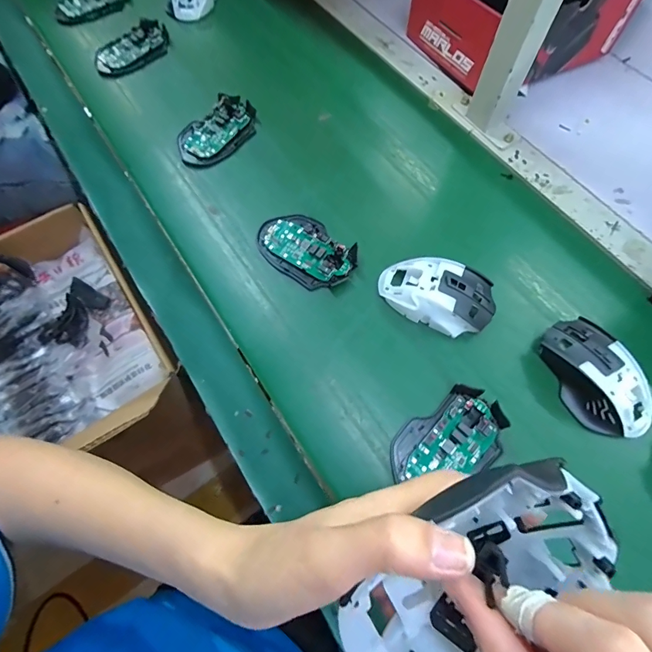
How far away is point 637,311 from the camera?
419 millimetres

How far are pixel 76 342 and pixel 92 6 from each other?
52.3 centimetres

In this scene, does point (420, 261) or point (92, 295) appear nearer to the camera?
point (420, 261)

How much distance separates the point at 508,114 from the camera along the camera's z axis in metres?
0.509

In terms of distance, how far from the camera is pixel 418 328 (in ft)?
1.272

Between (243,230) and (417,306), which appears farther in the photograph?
(243,230)

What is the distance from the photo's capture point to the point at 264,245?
0.421 meters

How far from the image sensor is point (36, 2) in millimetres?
570

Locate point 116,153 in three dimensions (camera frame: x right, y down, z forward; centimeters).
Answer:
(-26.7, -21.9, 48.4)

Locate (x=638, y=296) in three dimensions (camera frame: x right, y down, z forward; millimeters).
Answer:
(344, -32, 418)

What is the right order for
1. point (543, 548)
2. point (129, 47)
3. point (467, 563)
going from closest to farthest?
1. point (467, 563)
2. point (543, 548)
3. point (129, 47)

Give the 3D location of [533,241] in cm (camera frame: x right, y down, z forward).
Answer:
(24.7, -10.0, 45.2)

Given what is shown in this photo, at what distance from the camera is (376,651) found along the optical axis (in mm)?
156

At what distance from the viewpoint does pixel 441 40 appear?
0.527 metres

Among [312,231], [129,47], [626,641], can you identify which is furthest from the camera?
[129,47]

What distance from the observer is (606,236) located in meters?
0.436

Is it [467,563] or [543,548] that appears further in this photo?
[543,548]

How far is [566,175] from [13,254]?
835mm

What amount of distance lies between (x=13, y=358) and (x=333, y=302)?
52.4 centimetres

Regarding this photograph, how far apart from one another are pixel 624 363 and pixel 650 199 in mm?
259

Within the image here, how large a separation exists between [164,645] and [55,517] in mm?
124

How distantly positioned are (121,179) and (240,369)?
28.7 centimetres

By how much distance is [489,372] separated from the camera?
0.379 m
